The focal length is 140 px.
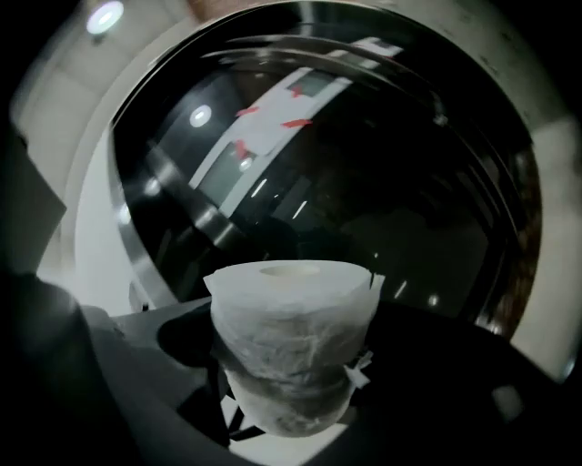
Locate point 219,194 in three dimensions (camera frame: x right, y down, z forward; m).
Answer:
(-0.237, -0.125, 0.412)

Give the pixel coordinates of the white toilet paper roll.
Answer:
(288, 339)

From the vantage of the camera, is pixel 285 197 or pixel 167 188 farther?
pixel 167 188

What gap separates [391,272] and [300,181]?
355 millimetres

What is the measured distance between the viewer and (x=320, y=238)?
357mm

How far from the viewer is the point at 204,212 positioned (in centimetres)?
40.6

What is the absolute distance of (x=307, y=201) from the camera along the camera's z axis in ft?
1.21

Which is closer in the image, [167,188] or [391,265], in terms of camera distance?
[391,265]

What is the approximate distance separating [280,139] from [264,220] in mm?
269

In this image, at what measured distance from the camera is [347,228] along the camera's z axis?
1.136 feet

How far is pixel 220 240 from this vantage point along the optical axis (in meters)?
0.39

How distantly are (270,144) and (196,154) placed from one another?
31.2 cm

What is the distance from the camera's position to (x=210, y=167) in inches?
16.68

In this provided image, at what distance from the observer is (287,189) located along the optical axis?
0.38 m

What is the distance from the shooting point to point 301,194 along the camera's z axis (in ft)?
1.23

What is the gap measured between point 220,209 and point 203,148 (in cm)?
28.5

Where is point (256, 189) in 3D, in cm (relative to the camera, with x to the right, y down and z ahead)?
(-10.5, -12.8, 39.5)

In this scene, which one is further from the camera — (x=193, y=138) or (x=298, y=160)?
(x=193, y=138)
